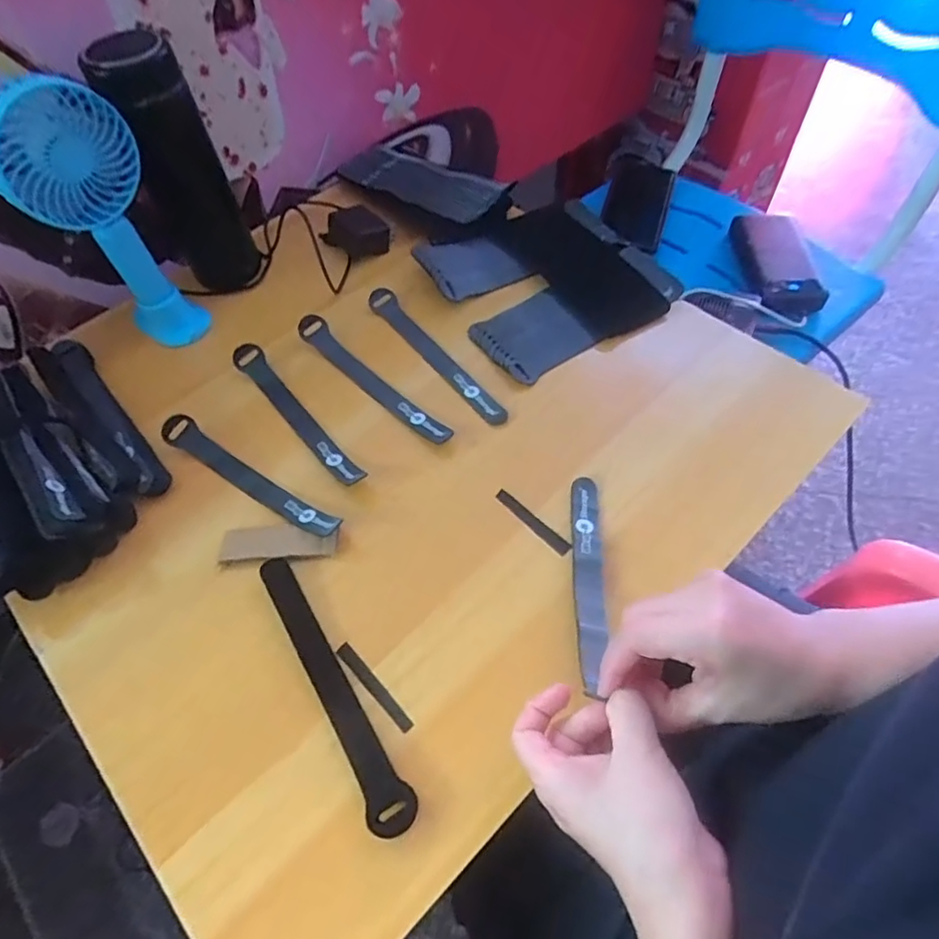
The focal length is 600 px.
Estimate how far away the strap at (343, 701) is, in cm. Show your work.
Endpoints: (283, 558), (401, 834)
Actual size ≈ 19.3 cm
Apparent size = √((401 − 283)² + (834 − 558)²) = 300 px
Distance from the camera = focal length × actual size ÷ apparent size = 600 × 19.3 ÷ 300 = 38.6 cm
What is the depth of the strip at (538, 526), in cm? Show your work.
Endpoints: (496, 493), (568, 552)
Actual size ≈ 6.9 cm
Apparent size = √((568 − 496)² + (552 − 493)²) = 93 px
Distance from the camera = focal length × actual size ÷ apparent size = 600 × 6.9 ÷ 93 = 44.5 cm
